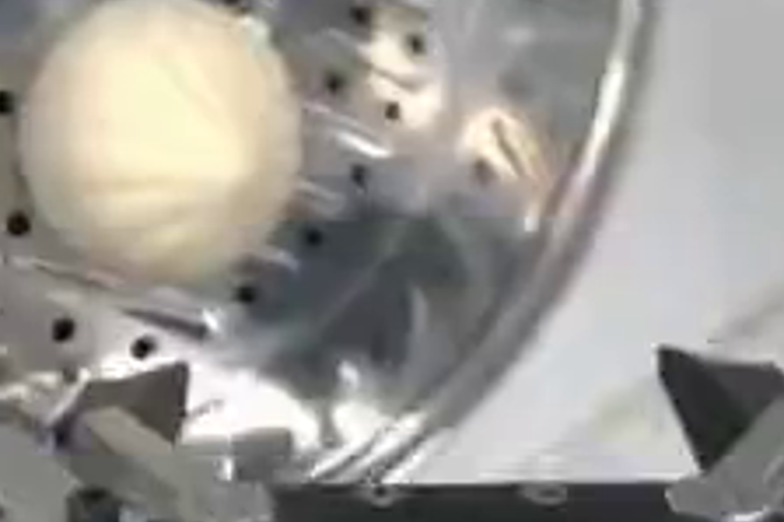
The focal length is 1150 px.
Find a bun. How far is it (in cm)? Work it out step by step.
Position in the image: (155, 134)
Endpoints: (35, 73), (292, 202)
Apparent size = √((292 − 35)² + (202 − 73)²) = 288 px
Physical size ≈ 7.1 cm
Distance = focal length × physical size / apparent size = 1150 × 7.1 / 288 = 28.4 cm
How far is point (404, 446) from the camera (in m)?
0.28
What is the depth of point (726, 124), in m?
0.69
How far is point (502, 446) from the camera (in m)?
0.60
